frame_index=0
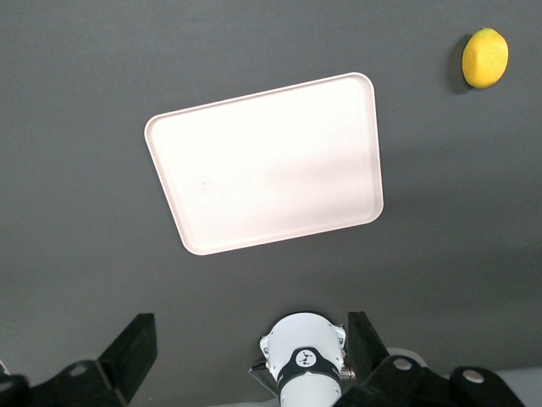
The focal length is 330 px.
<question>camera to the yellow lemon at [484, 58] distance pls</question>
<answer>46.8 centimeters</answer>
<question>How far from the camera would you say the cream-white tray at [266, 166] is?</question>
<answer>56.6 centimeters</answer>
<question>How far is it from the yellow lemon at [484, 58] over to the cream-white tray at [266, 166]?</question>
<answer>35.9 centimeters</answer>
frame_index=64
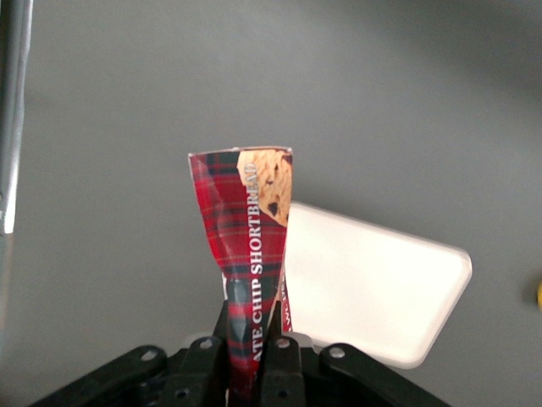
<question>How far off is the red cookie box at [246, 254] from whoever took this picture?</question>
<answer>11.2 centimeters</answer>
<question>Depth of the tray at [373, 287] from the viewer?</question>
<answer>57.7 centimeters</answer>
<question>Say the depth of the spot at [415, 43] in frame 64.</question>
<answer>48.8 centimeters</answer>
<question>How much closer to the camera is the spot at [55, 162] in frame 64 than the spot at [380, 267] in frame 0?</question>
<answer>11.9 centimeters</answer>
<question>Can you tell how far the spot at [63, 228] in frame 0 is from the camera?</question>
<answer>59.5 centimeters</answer>
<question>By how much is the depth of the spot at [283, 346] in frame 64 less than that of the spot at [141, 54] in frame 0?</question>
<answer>37.8 centimeters</answer>
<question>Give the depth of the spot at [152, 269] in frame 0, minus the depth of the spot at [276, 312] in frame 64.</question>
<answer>49.1 centimeters</answer>
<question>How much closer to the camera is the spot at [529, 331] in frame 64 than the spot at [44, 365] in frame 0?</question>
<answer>11.0 centimeters</answer>
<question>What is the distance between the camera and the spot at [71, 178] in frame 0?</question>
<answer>56.1 centimeters</answer>
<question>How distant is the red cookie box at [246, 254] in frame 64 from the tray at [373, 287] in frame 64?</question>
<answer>51.6 centimeters</answer>
